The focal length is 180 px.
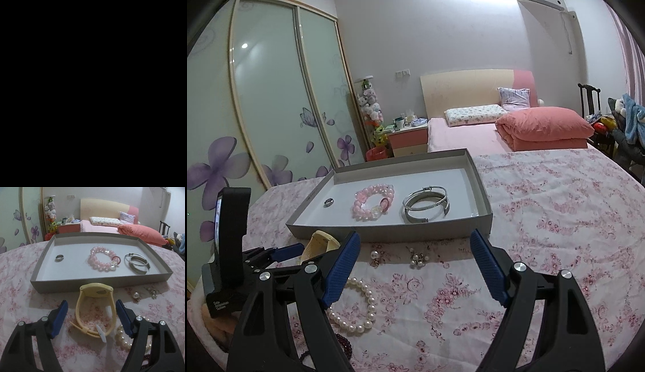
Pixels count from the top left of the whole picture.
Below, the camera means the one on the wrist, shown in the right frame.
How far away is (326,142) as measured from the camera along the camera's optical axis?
1474mm

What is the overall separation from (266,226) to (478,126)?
1689mm

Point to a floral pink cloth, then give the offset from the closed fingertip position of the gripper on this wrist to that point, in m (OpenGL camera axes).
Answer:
[544,229], offset (0.167, -0.020, -0.050)

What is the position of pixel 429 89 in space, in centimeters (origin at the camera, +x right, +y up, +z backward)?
(16.3, 113.5, -186.1)

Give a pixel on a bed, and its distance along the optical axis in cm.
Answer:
(469,137), 134.8 cm

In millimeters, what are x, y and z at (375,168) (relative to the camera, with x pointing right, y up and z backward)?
(-91, 41, -395)

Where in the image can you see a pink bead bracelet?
(372, 205)

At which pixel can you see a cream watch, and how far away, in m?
[322,243], 0.219 m

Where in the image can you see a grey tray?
[387,233]

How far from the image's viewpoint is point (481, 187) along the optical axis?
0.237 m

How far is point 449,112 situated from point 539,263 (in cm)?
187.2

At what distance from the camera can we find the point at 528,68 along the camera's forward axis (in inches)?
61.00

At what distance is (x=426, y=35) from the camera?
1.536m

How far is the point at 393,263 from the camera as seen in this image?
19.5cm

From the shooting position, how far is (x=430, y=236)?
20.7 cm

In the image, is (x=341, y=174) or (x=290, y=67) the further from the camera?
(x=290, y=67)

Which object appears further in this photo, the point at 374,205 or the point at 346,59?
the point at 346,59

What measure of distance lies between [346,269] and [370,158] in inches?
79.32

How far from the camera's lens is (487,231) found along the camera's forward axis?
0.196 metres

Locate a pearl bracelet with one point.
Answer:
(358, 306)

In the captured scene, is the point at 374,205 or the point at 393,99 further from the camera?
the point at 393,99

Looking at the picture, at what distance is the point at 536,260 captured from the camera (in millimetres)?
150

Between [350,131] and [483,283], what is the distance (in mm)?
2093
